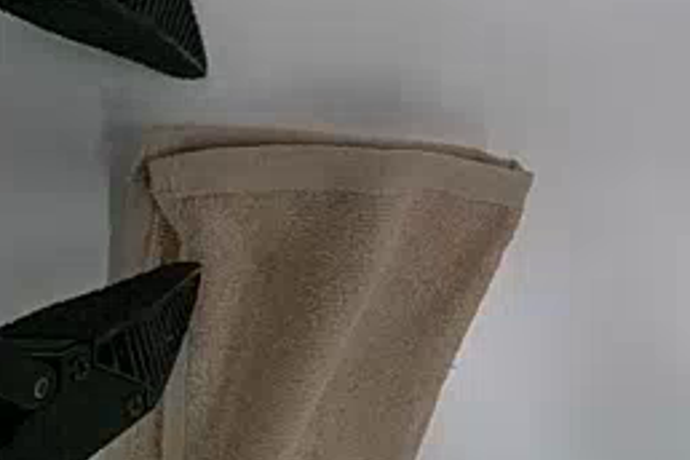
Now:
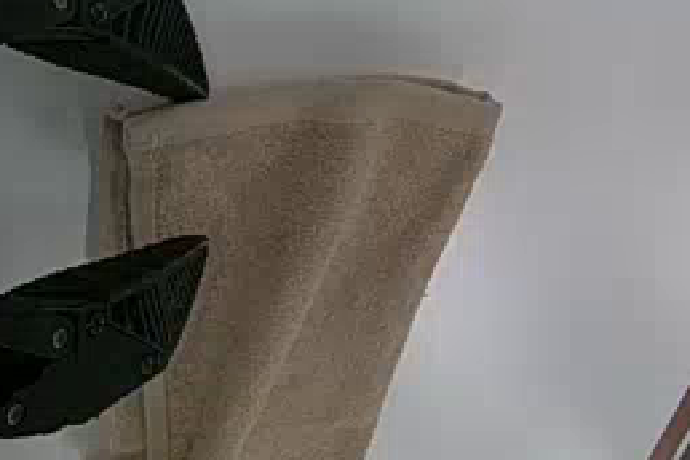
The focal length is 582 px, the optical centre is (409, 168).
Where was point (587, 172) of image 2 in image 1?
[614, 234]
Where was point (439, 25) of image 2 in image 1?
[465, 89]
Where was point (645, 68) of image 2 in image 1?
[673, 129]
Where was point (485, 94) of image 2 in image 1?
[513, 163]
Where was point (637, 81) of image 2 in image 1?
[665, 142]
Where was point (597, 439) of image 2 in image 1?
out of view
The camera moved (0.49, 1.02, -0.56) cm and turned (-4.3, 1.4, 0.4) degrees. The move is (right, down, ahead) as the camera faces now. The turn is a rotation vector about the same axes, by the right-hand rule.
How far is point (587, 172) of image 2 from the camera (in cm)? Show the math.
In image 1: (614, 234)
Lens distortion: small
Corrected for the turn = (614, 234) rotated by (4.3, -1.4, -0.4) degrees = (597, 188)
Disparity in y = 188 - 172 = 16 px
Pixels from centre = 188 - 168 = 20 px
Depth = (focal length · move down - pixels from centre · move ahead) / disparity = (582 · 1.02 - 20 · (-0.56)) / 16 = (593.64 - (-11.2)) / 16 = 604.84 / 16 = 37.8 cm
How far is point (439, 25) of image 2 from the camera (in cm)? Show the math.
In image 1: (465, 89)
Lens distortion: small
Corrected for the turn = (465, 89) rotated by (4.3, -1.4, -0.4) degrees = (451, 44)
Disparity in y = 44 - 25 = 19 px
Pixels from centre = 44 - 168 = -124 px
Depth = (focal length · move down - pixels from centre · move ahead) / disparity = (582 · 1.02 - (-124) · (-0.56)) / 19 = (593.64 - 69.44) / 19 = 524.2 / 19 = 27.6 cm
